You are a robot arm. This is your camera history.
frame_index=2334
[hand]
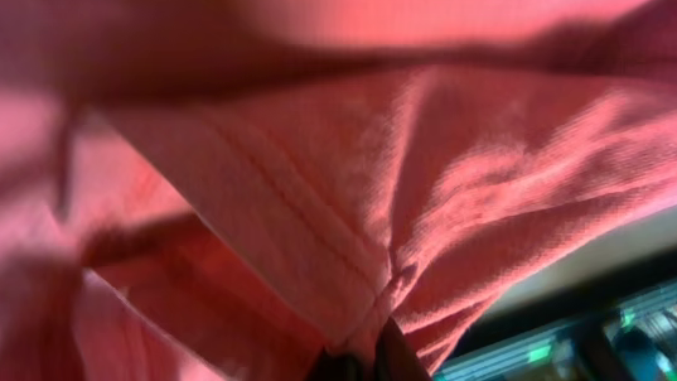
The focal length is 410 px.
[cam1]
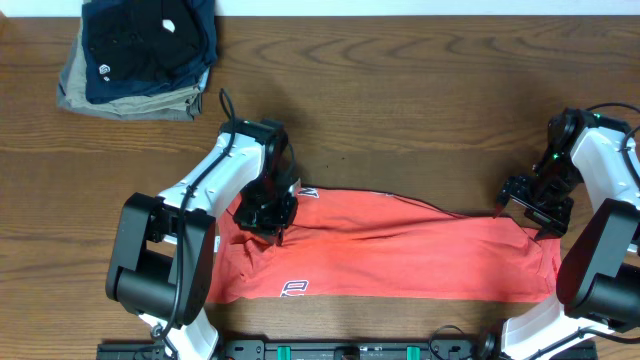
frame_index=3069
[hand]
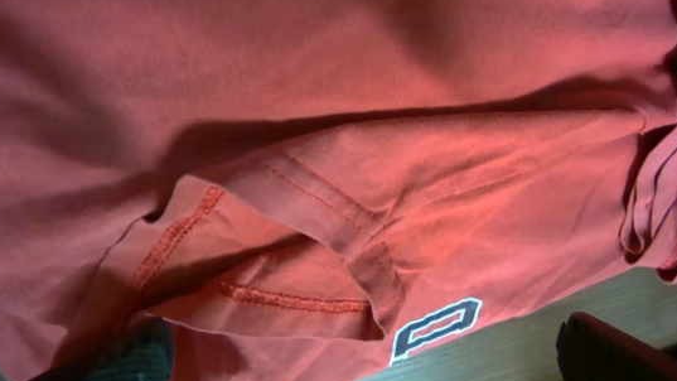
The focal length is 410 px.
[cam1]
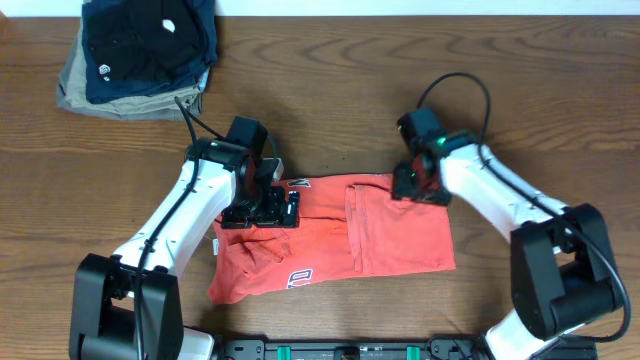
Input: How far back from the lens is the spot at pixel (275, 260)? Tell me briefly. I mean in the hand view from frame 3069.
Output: 14.4 centimetres, roughly.
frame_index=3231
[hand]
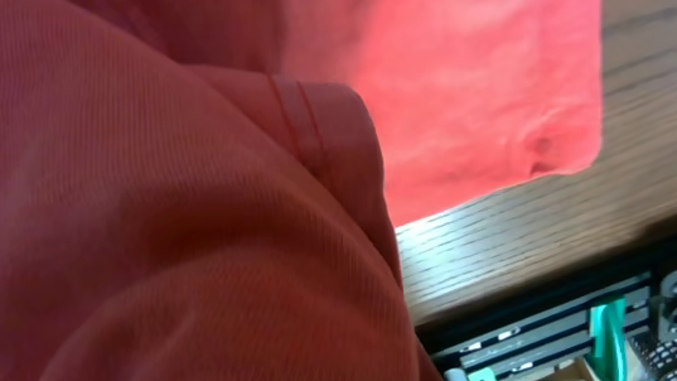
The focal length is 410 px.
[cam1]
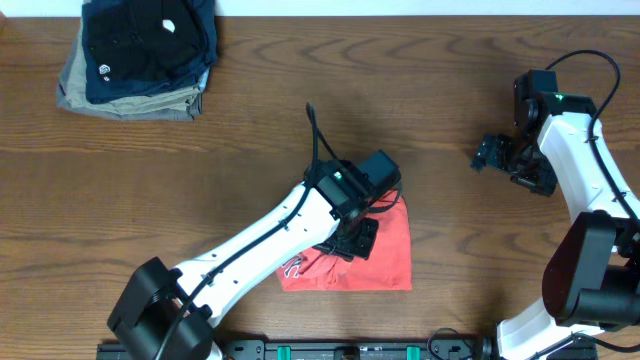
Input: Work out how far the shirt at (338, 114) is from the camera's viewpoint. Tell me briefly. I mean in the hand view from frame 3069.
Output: Approximately 12.7 centimetres.
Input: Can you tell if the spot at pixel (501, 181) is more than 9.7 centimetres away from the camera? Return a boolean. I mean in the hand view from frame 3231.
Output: true
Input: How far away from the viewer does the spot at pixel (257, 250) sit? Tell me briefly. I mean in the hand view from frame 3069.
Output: It's 14.3 centimetres away.
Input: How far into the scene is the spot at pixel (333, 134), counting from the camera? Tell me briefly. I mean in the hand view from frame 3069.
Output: 12.2 centimetres, roughly.
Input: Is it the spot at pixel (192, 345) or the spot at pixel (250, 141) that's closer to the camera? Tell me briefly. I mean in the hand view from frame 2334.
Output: The closer one is the spot at pixel (250, 141).
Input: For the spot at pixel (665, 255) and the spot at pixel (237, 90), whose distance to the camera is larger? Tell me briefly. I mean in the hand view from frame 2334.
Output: The spot at pixel (665, 255) is the farther one.
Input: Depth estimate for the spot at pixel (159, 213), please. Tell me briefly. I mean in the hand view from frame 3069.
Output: It's 12.6 centimetres away.
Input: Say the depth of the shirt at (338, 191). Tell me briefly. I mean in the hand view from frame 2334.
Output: About 10.3 centimetres.
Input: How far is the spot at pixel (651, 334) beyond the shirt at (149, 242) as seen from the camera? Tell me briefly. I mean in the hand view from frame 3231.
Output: About 18.0 centimetres further away.
